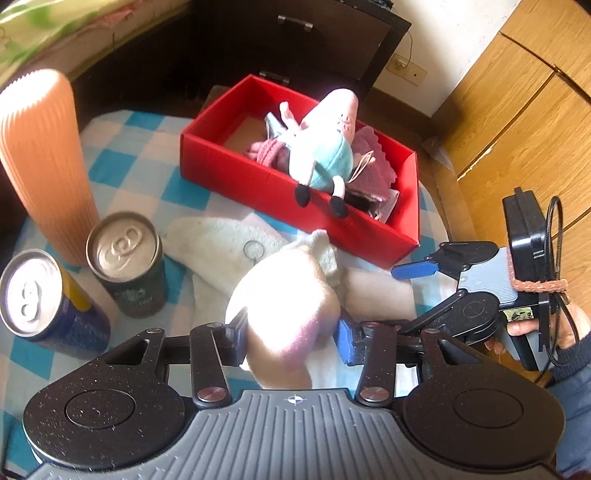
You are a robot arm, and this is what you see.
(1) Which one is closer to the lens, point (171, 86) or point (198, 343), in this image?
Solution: Point (198, 343).
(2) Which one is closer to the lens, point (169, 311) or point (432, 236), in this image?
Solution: Point (169, 311).
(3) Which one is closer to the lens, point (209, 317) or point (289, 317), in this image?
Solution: Point (289, 317).
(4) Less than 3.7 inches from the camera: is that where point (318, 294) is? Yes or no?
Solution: No.
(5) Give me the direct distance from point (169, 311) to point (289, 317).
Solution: Approximately 6.4 inches.
